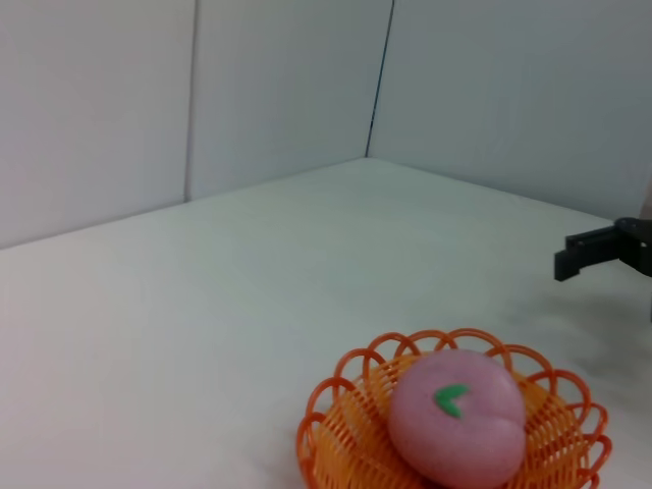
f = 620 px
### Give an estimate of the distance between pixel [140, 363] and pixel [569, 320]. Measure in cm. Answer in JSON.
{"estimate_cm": 32}

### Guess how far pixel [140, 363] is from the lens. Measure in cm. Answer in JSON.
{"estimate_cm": 36}

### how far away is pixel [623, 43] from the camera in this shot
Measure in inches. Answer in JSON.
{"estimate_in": 29}

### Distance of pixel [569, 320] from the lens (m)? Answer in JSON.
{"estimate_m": 0.49}

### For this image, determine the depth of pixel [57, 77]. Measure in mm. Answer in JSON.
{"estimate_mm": 465}

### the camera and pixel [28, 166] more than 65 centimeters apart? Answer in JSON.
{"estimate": false}

